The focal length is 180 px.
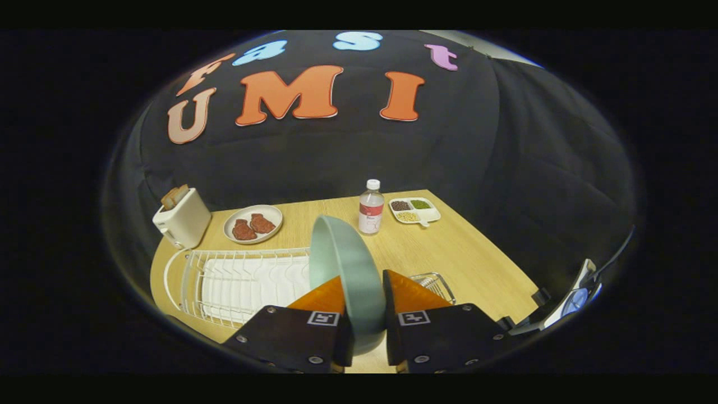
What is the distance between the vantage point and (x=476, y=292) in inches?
12.78

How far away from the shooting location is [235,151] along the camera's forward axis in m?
0.514

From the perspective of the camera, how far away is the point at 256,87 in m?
0.391

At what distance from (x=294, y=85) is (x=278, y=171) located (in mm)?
361

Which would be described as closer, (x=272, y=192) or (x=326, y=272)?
(x=326, y=272)

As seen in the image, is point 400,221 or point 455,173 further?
point 455,173

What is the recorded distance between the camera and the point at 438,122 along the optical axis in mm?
614

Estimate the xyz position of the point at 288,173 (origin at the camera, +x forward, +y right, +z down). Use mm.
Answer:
(621, -273, -152)

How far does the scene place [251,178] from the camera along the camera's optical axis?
0.592 meters

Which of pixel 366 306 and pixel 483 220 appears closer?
pixel 366 306

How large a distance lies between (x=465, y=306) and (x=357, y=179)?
663 mm

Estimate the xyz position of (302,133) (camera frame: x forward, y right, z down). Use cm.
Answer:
(54.6, -20.4, -29.3)

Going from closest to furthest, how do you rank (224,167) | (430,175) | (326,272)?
(326,272), (224,167), (430,175)

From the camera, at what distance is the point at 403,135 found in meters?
0.628

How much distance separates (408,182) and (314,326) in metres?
0.753

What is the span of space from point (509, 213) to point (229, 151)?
1244mm

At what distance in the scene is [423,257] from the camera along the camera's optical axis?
0.428m

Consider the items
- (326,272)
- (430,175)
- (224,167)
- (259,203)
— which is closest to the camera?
(326,272)

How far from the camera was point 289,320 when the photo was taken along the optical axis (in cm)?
6.5

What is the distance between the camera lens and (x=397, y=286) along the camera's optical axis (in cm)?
10.9

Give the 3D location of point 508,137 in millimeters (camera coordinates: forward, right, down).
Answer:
(584, 668, -378)

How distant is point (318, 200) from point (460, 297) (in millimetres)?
617

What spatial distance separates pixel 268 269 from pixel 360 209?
280 mm
